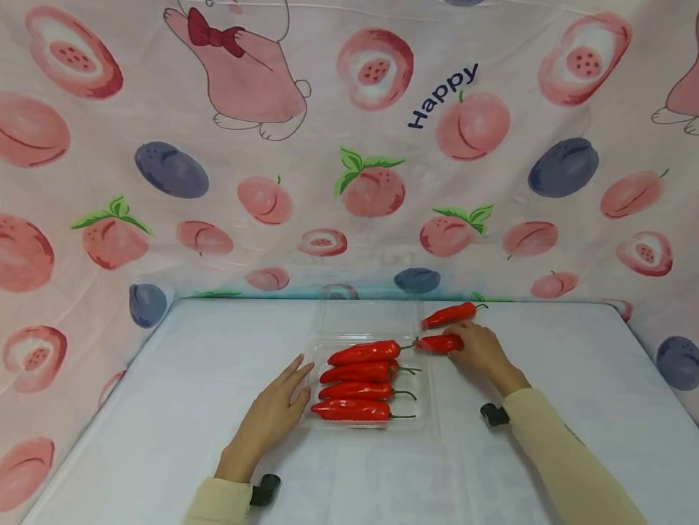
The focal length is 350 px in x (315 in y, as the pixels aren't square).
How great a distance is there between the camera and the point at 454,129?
48.3 centimetres

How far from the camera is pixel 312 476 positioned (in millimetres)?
518

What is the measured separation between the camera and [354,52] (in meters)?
0.416

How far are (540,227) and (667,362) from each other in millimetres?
357

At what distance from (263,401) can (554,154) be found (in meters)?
0.591

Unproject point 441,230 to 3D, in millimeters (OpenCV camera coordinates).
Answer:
(168, -64, 624)

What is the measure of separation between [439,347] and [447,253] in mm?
199

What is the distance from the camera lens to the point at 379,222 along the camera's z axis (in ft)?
2.046

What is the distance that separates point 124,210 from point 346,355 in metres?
0.471

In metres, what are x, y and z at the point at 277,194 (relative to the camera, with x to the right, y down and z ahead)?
(-0.115, -0.121, 0.576)

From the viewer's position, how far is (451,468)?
0.511 meters

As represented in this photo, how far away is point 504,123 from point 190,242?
0.587 m

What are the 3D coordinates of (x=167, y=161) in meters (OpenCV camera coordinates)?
(-0.270, -0.167, 0.550)

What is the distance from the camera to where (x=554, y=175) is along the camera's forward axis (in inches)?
20.54

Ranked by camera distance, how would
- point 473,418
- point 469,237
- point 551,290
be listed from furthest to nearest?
1. point 551,290
2. point 469,237
3. point 473,418

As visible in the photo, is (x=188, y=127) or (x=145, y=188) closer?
(x=188, y=127)

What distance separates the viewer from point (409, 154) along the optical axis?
51.7cm

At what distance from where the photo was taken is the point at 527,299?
0.761 meters

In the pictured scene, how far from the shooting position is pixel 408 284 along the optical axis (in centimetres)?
77.4

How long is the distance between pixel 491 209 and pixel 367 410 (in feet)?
1.362

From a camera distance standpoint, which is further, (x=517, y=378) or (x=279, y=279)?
(x=279, y=279)

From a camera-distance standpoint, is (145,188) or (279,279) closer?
(145,188)

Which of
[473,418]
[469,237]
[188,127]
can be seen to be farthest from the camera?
[469,237]
